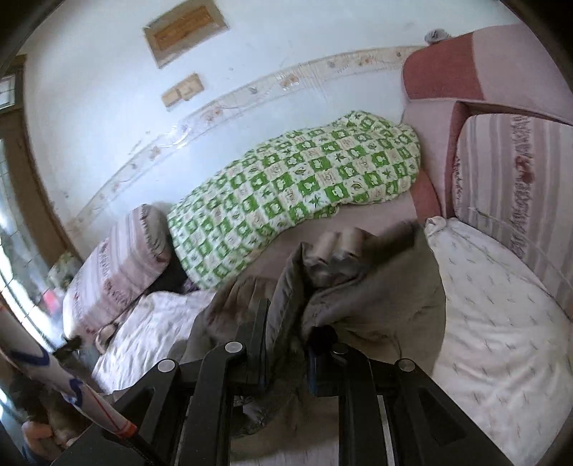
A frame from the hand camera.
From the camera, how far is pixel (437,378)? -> Judging by eye, pixel (437,378) is 23.1 cm from the camera.
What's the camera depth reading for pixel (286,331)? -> The estimated depth of pixel (286,331) from the camera is 8.2 cm.
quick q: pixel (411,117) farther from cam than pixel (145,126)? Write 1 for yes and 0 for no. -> 0
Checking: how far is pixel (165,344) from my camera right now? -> From the viewpoint of this photo, pixel (165,344) is 54.7 cm away.
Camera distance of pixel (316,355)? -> The depth of pixel (316,355) is 7.5 cm.
